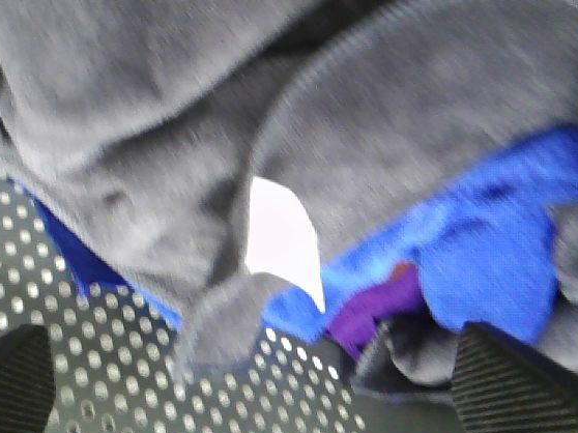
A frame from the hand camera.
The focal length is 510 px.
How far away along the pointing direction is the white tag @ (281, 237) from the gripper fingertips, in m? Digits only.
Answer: 0.057
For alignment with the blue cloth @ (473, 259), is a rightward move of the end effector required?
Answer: Yes.
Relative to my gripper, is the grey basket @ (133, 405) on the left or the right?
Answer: left
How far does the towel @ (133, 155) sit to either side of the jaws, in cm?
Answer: left: 4.2
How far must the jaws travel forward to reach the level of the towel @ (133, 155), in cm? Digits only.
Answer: 7.7
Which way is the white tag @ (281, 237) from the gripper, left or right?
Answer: right
